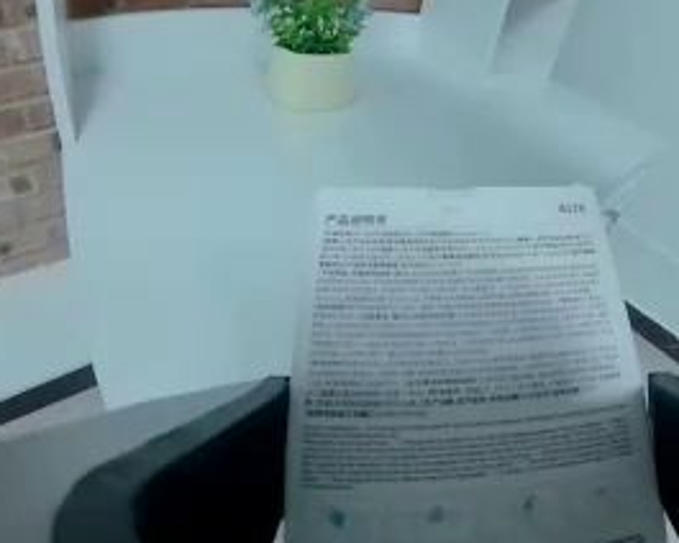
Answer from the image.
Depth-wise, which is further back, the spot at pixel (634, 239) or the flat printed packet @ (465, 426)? spot at pixel (634, 239)
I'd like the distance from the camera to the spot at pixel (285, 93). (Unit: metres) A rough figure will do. 0.49
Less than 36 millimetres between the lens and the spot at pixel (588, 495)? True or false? false
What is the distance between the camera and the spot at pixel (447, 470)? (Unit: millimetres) 88
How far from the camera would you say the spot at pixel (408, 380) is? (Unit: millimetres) 97
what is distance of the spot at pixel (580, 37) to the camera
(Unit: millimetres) 871
